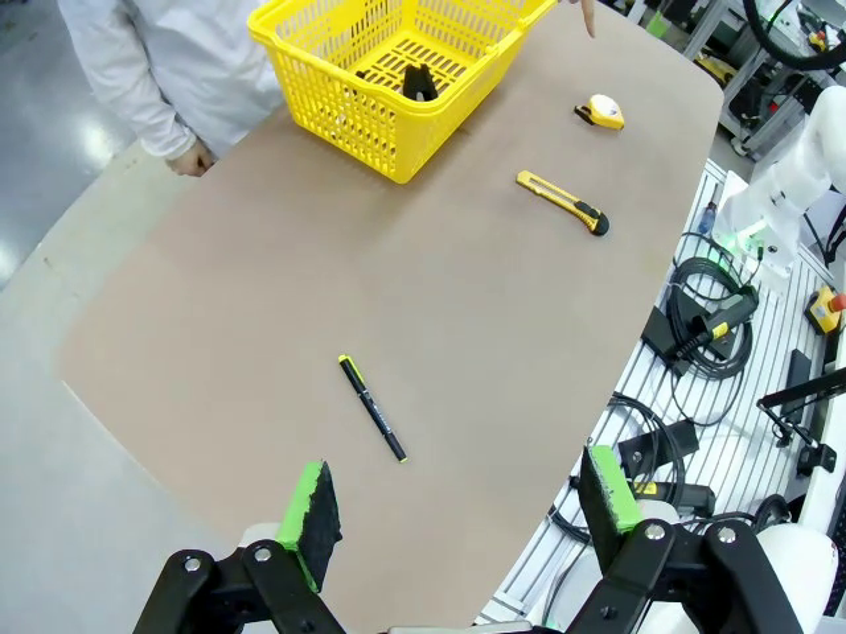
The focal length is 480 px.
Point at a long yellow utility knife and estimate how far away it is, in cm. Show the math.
Position in the image: (588, 214)
Endpoints: (521, 171), (607, 229)
Span in pixels = √((607 - 521)² + (229 - 171)²) = 104 px
Real span ≈ 14.4 cm
Depth = focal length × real span / span in pixels = 480 × 14.4 / 104 = 66.5 cm
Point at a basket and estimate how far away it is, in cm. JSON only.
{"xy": [341, 53], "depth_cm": 59.6}
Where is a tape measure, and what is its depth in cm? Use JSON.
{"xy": [603, 112], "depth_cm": 68.3}
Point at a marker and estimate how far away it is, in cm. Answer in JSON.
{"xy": [348, 366], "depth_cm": 51.9}
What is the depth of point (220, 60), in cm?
57.2
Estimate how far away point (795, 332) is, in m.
0.821
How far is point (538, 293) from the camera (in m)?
0.590
